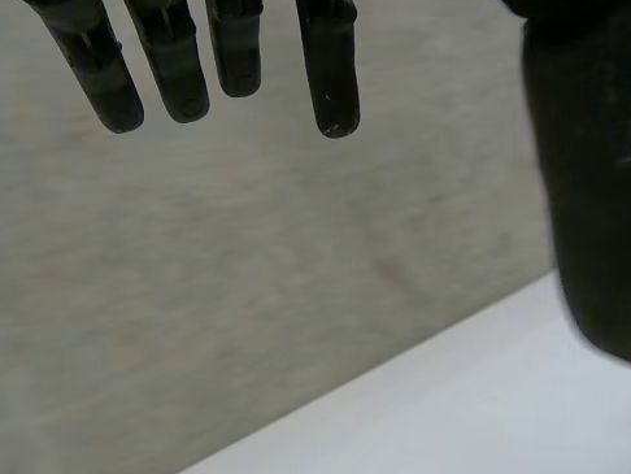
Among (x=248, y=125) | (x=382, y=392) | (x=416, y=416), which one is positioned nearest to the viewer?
(x=416, y=416)

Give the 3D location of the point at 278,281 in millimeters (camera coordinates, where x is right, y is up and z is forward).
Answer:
(-46, -55, 636)

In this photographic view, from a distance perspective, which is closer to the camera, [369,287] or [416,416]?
[416,416]

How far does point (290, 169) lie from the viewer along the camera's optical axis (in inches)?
25.87

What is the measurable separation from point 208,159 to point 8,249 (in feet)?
0.793

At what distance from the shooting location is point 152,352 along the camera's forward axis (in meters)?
0.588

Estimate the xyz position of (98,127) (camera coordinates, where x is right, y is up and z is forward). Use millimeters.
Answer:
(-253, 127, 602)

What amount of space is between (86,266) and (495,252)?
0.535 m

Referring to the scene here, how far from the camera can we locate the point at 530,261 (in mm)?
735

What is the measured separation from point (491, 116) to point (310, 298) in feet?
1.253

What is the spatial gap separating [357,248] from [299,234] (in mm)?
80

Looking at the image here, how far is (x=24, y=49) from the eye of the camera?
592mm

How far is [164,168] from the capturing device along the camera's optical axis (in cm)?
61.7

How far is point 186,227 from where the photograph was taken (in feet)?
2.018

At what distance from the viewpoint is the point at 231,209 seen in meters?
0.632

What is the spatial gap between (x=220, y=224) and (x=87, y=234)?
149 millimetres

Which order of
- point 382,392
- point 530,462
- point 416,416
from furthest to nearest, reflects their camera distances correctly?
point 382,392 → point 416,416 → point 530,462

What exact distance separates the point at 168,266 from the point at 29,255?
147mm

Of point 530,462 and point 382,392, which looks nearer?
point 530,462

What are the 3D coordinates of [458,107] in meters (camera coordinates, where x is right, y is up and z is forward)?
(0.207, 0.187, 0.733)

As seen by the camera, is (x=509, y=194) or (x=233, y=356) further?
(x=509, y=194)

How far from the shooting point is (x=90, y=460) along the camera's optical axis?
0.559 metres

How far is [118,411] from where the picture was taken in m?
0.572
